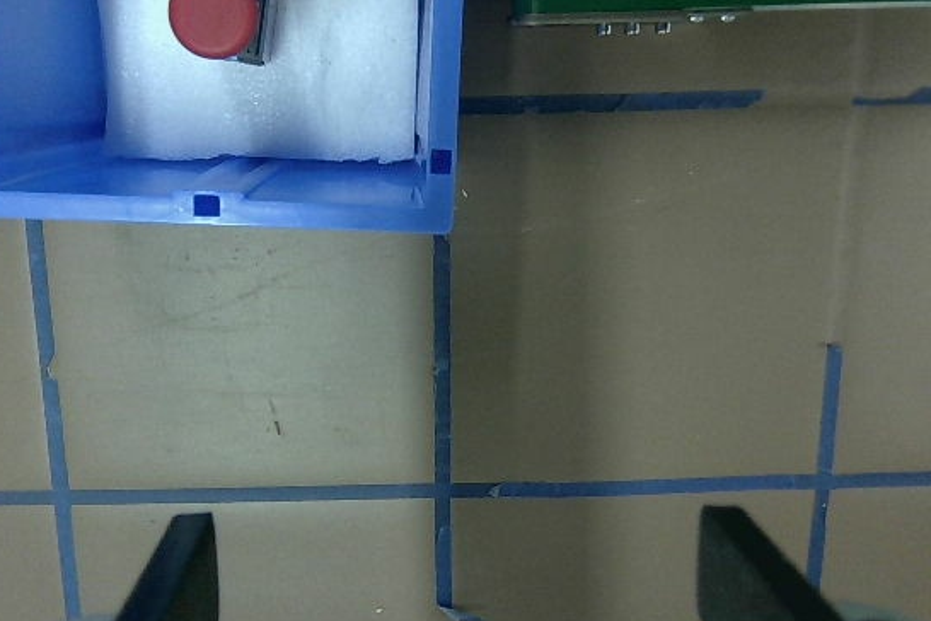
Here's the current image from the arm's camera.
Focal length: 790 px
Relative to where the hand is now, is the red-capped button left or right?
Left.
wrist view, fingers at the red-capped button, up or down?
Up.
if the hand moves 4 inches straight ahead, does it still fall short of the red-capped button
Yes.
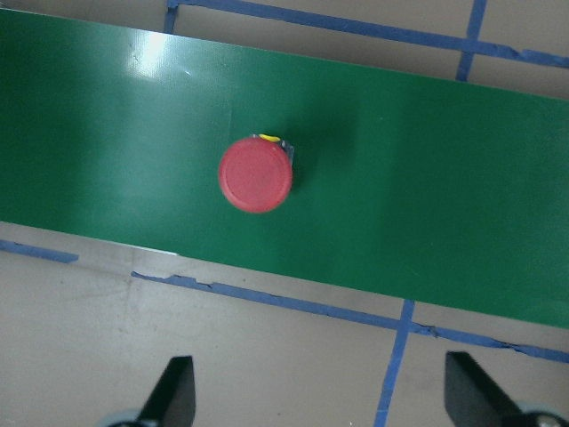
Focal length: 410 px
Relative to where the hand is now, is the red-capped button left or right?
Left.
wrist view, fingers at the red-capped button, up or down?
Up.
if the hand moves 0.95 inches straight ahead, does it still fall short of the red-capped button
Yes.
